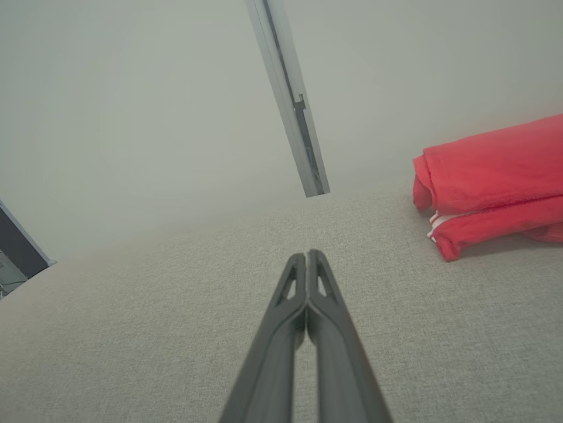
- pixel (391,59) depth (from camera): 635 mm
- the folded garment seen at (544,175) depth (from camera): 225 mm
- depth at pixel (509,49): 581 mm
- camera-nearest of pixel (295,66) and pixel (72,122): pixel (295,66)
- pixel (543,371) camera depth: 152 mm
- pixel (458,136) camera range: 666 mm
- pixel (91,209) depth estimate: 931 mm
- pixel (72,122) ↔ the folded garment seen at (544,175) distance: 993 mm
